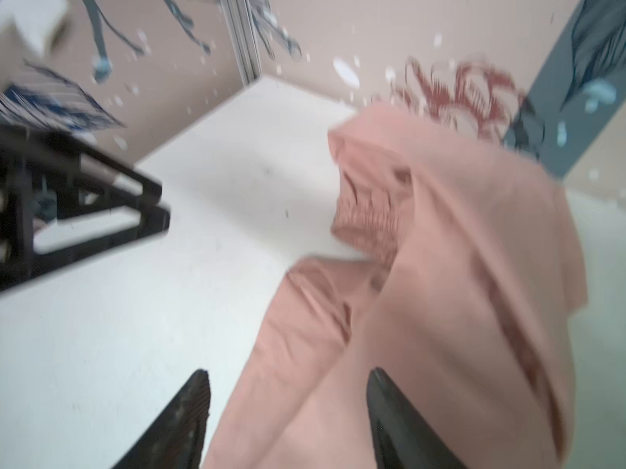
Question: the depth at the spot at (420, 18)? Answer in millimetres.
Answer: 378 mm.

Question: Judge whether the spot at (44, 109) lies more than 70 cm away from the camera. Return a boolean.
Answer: False

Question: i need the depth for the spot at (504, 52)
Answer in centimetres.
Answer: The camera is 34.9 cm from the spot at (504, 52).

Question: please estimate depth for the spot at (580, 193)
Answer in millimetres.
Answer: The camera is 381 mm from the spot at (580, 193).

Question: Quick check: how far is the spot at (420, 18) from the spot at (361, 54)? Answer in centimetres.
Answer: Roughly 10.6 cm.

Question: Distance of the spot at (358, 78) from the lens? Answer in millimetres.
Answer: 492 mm or so.

